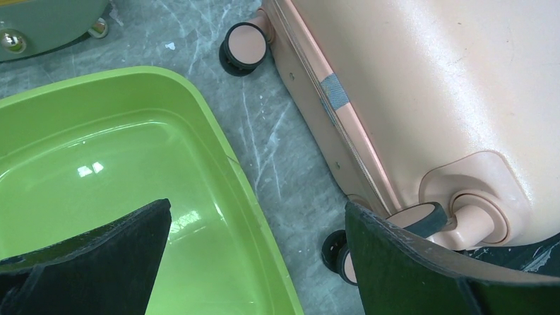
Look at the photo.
Operator: When rendering a z-buffer whose values increase with distance from the camera, which has the larger value, the luggage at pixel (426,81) or the wheel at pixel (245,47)?
Robot: The wheel
Operator: If the camera photo were rotated 180 degrees, which side of the wheel would the luggage appear on: left or right?
Robot: Left
Operator: Which of the wheel or the luggage would come nearer the other if slid leftward in the camera's view?
Robot: The luggage
Operator: Suppose a depth sensor read the wheel as exactly as far away as the luggage, and the reading for the luggage was accurate. Was the reading for the wheel too high or too low?
Robot: Too low
